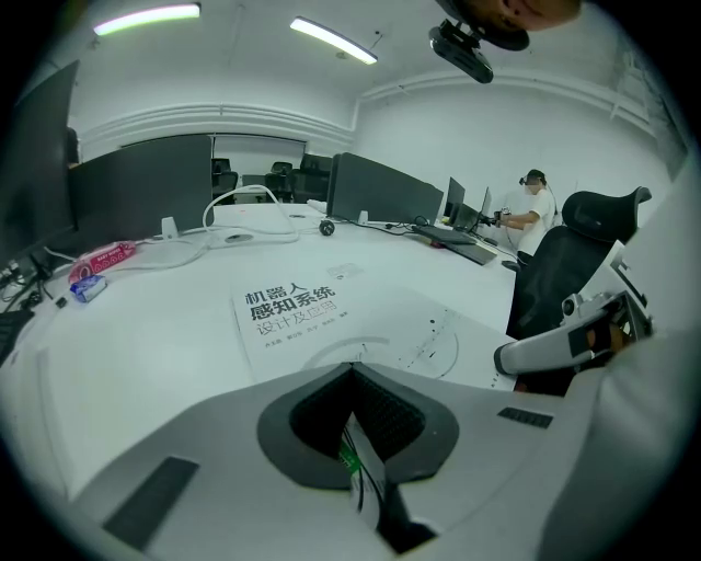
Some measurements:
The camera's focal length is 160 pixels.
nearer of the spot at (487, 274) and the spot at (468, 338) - the spot at (468, 338)
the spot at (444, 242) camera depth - 53.0 cm
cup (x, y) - not in this picture
